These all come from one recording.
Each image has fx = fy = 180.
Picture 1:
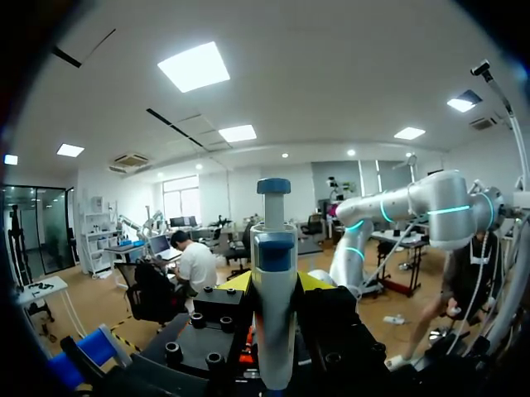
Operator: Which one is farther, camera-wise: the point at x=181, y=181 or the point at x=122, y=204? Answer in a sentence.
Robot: Between the point at x=181, y=181 and the point at x=122, y=204, the greater distance from the camera belongs to the point at x=181, y=181.
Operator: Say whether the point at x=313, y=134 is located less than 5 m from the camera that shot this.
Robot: Yes.
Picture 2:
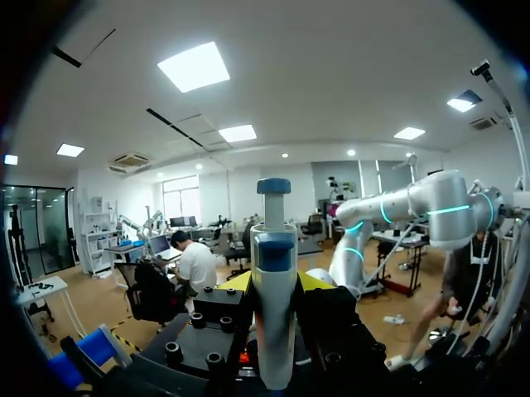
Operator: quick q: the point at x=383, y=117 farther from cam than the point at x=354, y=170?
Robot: No.
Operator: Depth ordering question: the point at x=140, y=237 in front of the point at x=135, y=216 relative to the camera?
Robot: Yes.
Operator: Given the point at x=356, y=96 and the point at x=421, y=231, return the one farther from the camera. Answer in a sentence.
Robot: Of the point at x=356, y=96 and the point at x=421, y=231, the one farther from the camera is the point at x=421, y=231.
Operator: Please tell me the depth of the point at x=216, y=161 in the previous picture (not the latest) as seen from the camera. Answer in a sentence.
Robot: Seen from the camera, the point at x=216, y=161 in the previous picture (not the latest) lies at a depth of 4.28 m.
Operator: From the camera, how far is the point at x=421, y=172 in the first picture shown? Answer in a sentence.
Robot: The depth of the point at x=421, y=172 in the first picture shown is 4.33 m.
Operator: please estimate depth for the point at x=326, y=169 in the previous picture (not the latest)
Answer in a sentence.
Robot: From where the picture was taken, the point at x=326, y=169 in the previous picture (not the latest) is about 5.31 m away.
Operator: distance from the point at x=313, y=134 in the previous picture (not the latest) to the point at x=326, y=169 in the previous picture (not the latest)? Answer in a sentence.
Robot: The actual distance between the point at x=313, y=134 in the previous picture (not the latest) and the point at x=326, y=169 in the previous picture (not the latest) is close to 2.15 m.
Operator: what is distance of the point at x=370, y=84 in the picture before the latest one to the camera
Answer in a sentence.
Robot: The camera's distance to the point at x=370, y=84 in the picture before the latest one comes out to 1.56 m.
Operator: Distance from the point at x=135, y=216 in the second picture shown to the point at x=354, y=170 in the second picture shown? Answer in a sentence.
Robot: Going straight from the point at x=354, y=170 in the second picture shown to the point at x=135, y=216 in the second picture shown covers 7.25 m.
